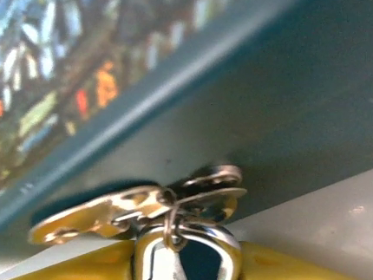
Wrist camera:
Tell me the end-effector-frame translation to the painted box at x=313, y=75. Right by 0.02 meters / up by 0.06 meters / back by 0.03 meters
